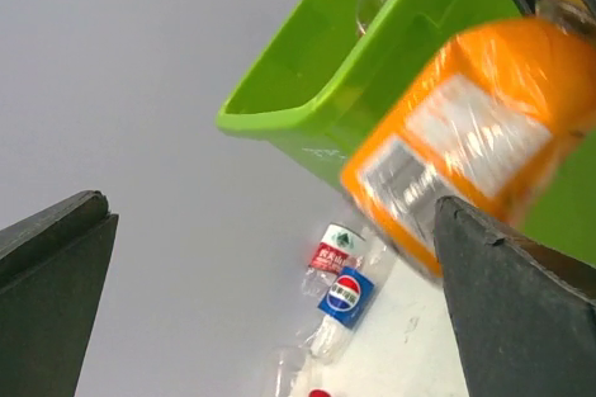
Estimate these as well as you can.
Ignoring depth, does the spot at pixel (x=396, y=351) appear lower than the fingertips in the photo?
Yes.
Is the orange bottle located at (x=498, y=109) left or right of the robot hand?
The lateral correction needed for the orange bottle located at (x=498, y=109) is to the right.
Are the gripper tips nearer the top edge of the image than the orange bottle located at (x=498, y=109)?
No.
